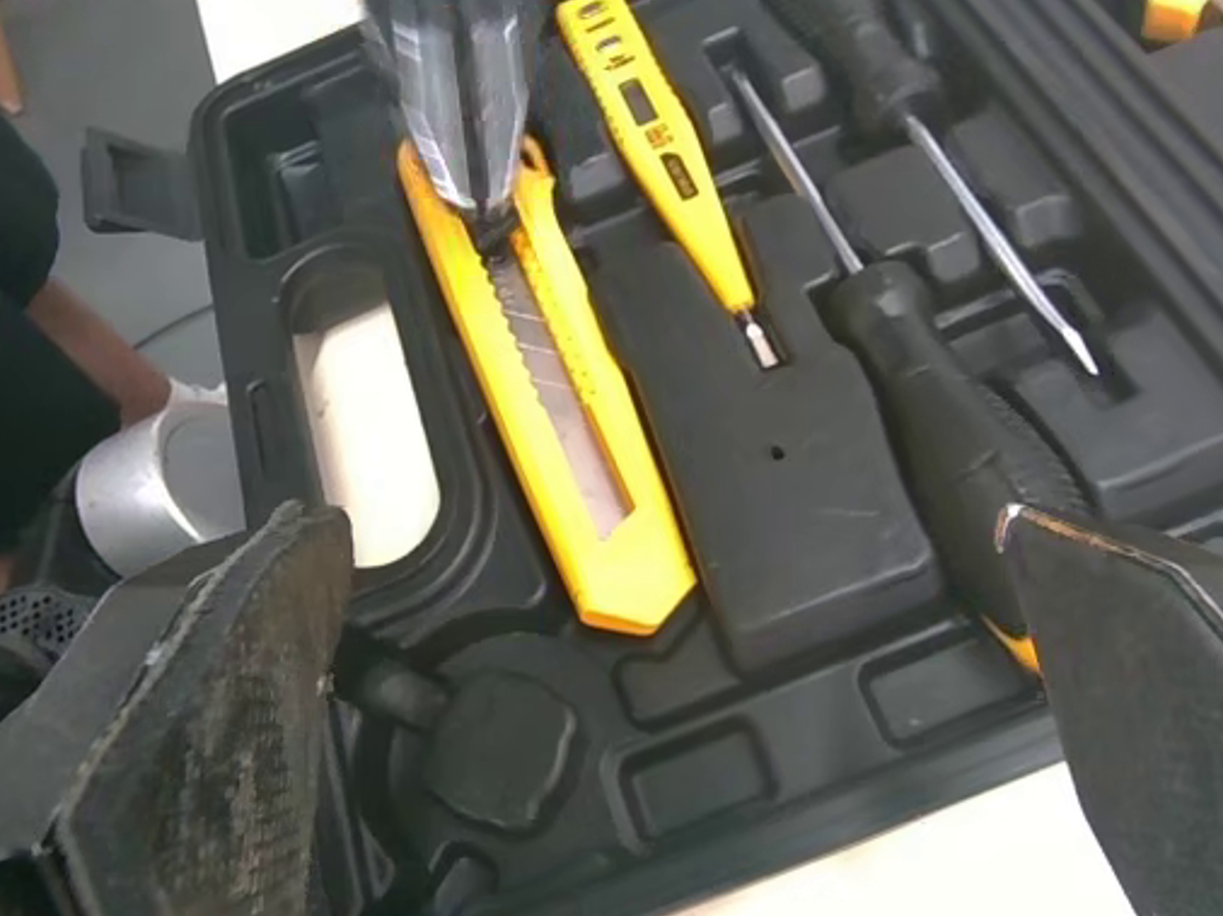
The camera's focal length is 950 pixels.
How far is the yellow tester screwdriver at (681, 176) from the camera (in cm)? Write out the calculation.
True size: about 1.5 cm
Opposite edges: (647, 194), (707, 164)
Size in pixels = sqrt((707 - 647)^2 + (194 - 164)^2) = 67 px
Distance from the camera = focal length * true size / size in pixels = 950 * 1.5 / 67 = 21.3 cm
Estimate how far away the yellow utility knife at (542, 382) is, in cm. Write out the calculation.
True size: about 2.6 cm
Opposite edges: (489, 402), (610, 358)
Size in pixels = sqrt((610 - 489)^2 + (402 - 358)^2) = 129 px
Distance from the camera = focal length * true size / size in pixels = 950 * 2.6 / 129 = 19.1 cm
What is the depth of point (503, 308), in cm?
20.4
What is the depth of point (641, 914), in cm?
14.5
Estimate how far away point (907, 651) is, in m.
0.16
